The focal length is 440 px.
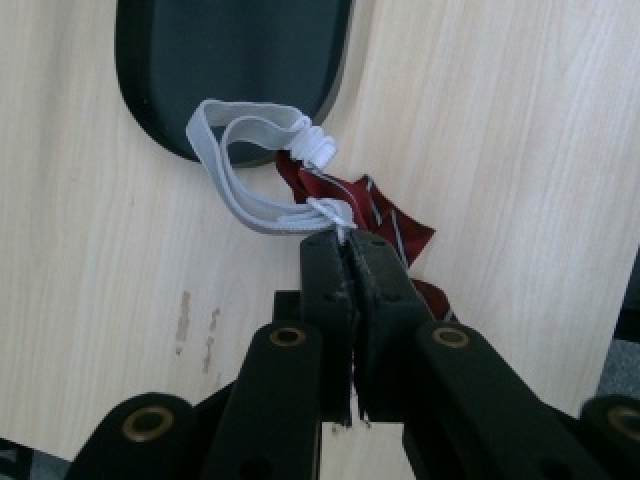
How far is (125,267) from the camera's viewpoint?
0.329m

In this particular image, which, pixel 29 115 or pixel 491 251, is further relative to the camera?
pixel 29 115

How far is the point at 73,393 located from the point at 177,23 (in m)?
0.300

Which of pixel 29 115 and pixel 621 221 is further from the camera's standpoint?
pixel 29 115

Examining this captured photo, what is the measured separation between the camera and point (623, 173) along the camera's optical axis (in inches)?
10.75

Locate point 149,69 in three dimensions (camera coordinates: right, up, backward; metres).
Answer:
(-0.123, 0.123, -0.307)

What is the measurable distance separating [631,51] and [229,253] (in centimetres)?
28.6

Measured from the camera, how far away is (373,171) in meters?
0.295

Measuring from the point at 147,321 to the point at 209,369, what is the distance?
61 millimetres

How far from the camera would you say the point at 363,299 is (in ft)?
0.285

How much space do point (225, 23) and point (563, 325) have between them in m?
0.304

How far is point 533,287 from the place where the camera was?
287 millimetres

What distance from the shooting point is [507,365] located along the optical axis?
0.066m

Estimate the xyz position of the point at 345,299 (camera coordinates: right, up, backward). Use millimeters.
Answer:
(5, -11, -81)

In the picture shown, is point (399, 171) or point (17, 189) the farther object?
point (17, 189)

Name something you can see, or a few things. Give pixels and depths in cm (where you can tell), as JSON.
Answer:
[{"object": "strap", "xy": [265, 171], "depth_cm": 30.5}, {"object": "bow tie", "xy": [389, 233]}]

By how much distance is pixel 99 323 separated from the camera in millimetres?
337

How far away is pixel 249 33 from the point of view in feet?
0.970
